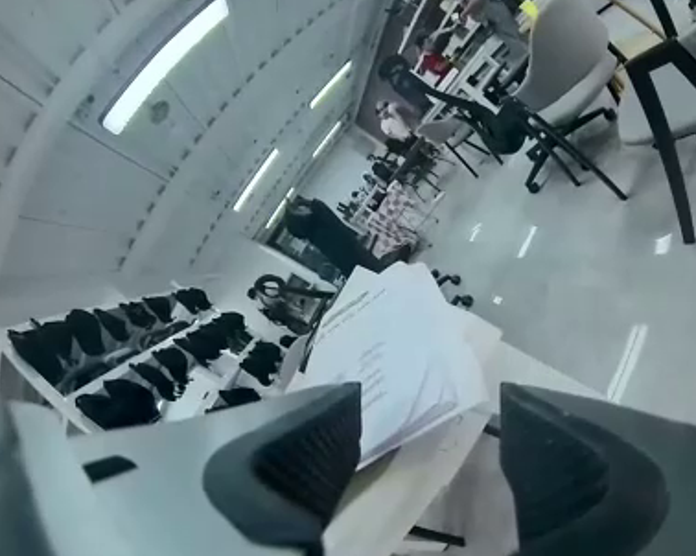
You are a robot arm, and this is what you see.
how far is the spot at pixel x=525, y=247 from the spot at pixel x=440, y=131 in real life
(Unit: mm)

about 1345 mm

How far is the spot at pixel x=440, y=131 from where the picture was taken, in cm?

about 200.6 cm

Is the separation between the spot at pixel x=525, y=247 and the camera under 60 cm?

no

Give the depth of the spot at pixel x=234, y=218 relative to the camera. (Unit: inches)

about 189.9 in

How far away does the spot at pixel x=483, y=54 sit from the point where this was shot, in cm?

about 176.4 cm

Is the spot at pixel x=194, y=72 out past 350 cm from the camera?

no

